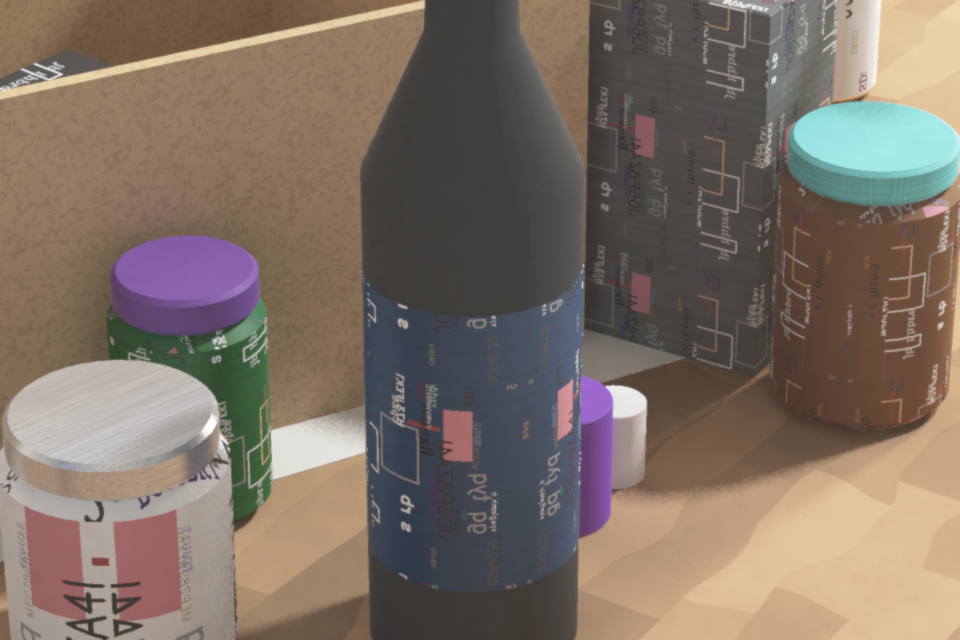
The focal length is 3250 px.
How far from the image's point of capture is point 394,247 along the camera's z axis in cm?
108.3

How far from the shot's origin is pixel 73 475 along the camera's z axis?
110.3cm

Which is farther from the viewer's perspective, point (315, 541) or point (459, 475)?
point (315, 541)

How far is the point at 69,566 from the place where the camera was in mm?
1117

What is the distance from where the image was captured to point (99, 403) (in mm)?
1137

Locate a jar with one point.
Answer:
[117,507]

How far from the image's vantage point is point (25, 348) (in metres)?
1.237

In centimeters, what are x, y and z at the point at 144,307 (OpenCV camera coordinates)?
(-12.3, -0.5, 119.6)

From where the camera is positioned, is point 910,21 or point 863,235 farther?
point 910,21

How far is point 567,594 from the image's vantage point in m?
1.162

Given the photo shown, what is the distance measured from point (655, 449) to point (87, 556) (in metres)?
0.277

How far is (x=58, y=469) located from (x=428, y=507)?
12.8 centimetres

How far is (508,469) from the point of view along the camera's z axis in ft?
3.657

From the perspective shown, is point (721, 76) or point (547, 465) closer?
point (547, 465)

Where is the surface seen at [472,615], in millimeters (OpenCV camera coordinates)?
(-3, 104, 1142)

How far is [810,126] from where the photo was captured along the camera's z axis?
4.225ft

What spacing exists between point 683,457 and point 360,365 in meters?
0.137

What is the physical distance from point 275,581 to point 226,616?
59 millimetres
